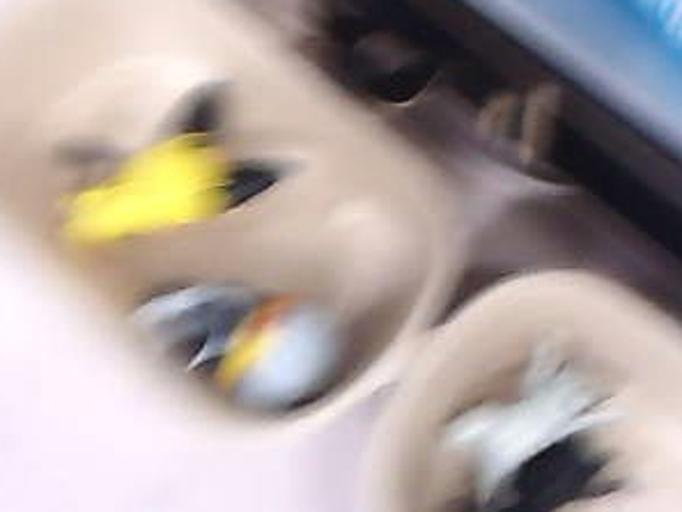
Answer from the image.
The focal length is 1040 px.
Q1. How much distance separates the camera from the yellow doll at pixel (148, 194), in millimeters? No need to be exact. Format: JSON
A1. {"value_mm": 381}

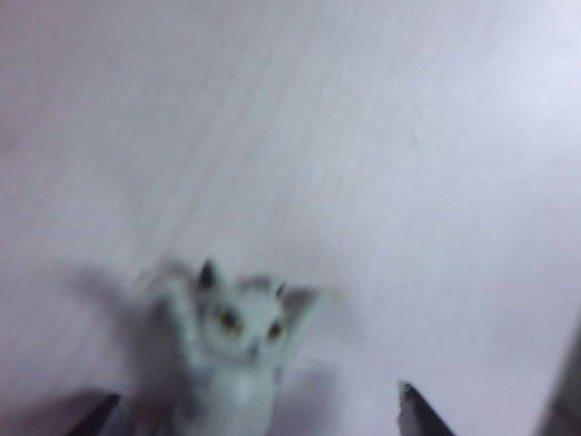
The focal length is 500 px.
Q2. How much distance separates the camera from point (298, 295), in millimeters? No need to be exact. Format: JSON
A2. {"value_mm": 115}

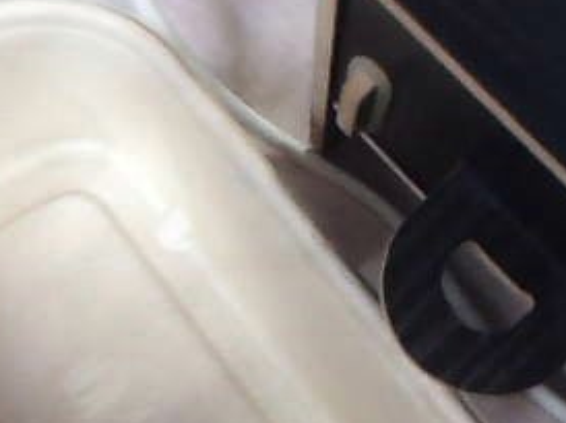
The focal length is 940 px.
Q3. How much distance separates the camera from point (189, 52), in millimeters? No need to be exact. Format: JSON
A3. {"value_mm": 253}

